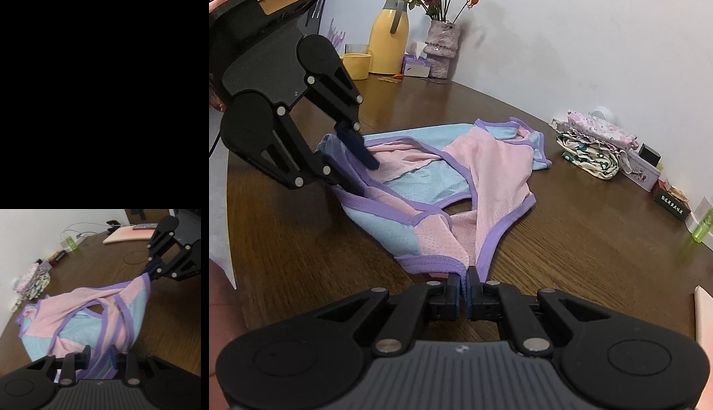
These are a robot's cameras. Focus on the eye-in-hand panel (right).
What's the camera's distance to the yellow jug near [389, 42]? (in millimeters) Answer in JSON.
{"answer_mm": 700}
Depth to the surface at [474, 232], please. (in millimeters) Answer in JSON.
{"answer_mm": 222}
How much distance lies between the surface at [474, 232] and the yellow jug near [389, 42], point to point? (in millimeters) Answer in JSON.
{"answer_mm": 787}
